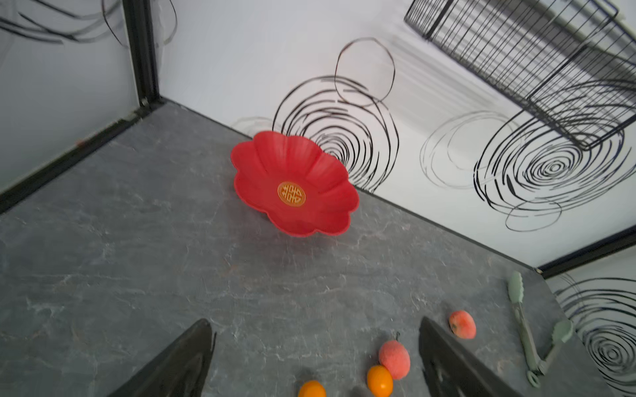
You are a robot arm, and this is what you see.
In the comparison between pixel (543, 41) and pixel (512, 371), the closer to the camera is pixel (543, 41).
Pixel (378, 177) and pixel (185, 138) sit about 0.453 m from each other.
A straight line from pixel (512, 371) to pixel (543, 41) would be 0.542 m long.
From pixel (511, 292) to pixel (363, 105) it is 0.553 m.
The range from the camera to pixel (415, 121) is 0.490 m.
